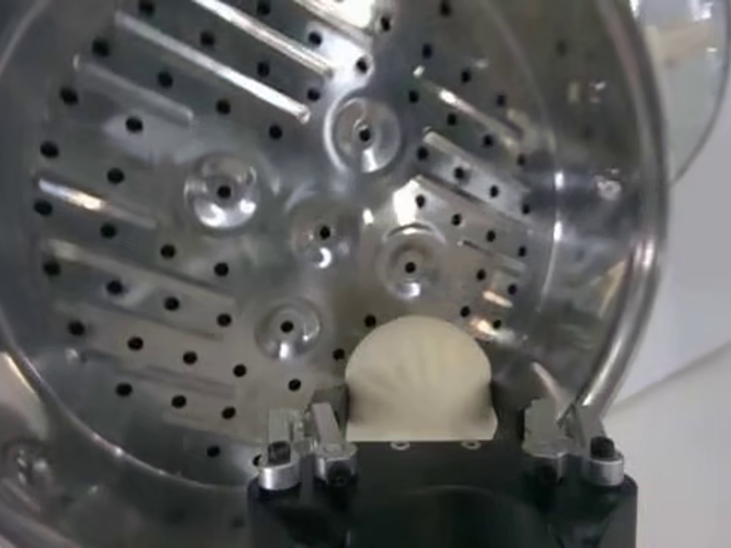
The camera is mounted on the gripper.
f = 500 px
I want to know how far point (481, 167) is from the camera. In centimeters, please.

26.0 centimeters

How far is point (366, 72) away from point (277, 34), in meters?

0.043 meters

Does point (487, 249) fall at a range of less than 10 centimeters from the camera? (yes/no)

No

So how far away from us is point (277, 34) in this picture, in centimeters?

22.1 centimeters

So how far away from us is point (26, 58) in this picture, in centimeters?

19.2 centimeters

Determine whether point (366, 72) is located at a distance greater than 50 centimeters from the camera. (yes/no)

No

